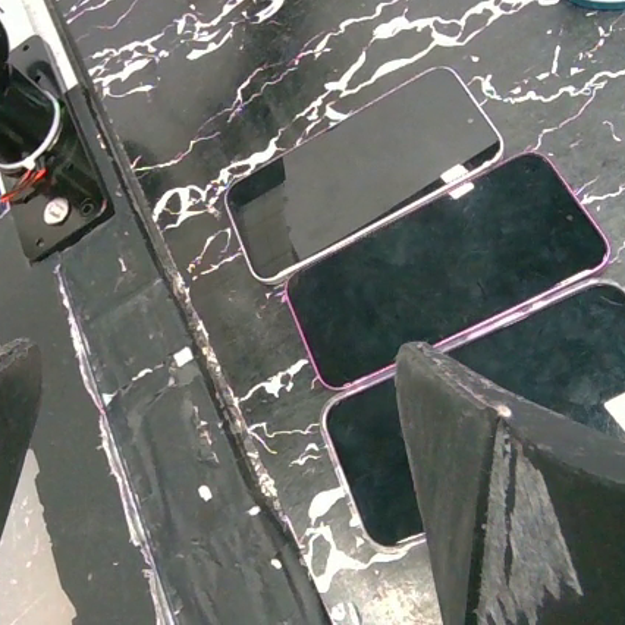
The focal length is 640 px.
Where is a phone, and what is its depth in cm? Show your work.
Location: (396, 154)
Opposite edges: (240, 243), (479, 106)
Size in the image = √((479 − 240)² + (243 − 106)²) = 275 px
Actual size ≈ 14.7 cm
Distance = focal length × actual size / size in the image = 640 × 14.7 / 275 = 34.2 cm
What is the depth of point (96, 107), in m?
0.462
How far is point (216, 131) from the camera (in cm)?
40.7
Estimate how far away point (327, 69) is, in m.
0.390
